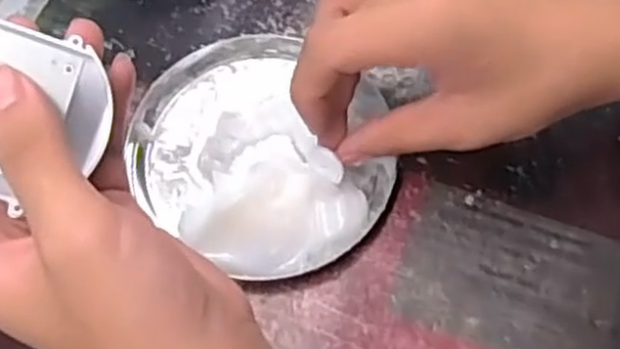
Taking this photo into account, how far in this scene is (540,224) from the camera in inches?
14.12

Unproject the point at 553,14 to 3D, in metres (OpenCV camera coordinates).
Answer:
(0.096, -0.064, 0.300)

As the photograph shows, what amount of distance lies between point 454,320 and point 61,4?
0.268 metres

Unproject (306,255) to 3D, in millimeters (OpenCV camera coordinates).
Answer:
(-2, 36, 341)

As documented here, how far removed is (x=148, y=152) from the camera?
0.379m

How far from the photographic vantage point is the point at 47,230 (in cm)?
22.0

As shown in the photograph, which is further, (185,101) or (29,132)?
(185,101)

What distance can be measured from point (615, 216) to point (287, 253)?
154mm

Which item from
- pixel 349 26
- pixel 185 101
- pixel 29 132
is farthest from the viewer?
pixel 185 101

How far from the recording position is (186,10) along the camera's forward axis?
41.4 cm

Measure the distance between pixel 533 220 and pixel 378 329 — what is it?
0.090 meters

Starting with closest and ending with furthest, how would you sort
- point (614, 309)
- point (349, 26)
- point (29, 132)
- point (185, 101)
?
point (29, 132)
point (349, 26)
point (614, 309)
point (185, 101)

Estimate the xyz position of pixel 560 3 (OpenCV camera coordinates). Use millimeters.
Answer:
(101, -69, 306)

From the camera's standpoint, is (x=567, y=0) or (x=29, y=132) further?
(x=567, y=0)

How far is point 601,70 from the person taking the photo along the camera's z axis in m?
0.306

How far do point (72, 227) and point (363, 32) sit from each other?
134mm

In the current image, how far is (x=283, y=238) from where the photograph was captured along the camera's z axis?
1.129ft

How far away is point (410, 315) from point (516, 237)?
0.206 ft

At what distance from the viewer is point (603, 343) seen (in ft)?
1.105

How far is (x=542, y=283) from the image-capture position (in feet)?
1.139

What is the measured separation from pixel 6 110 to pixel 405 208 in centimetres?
19.7

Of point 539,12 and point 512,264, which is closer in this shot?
point 539,12

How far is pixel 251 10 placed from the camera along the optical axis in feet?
1.360
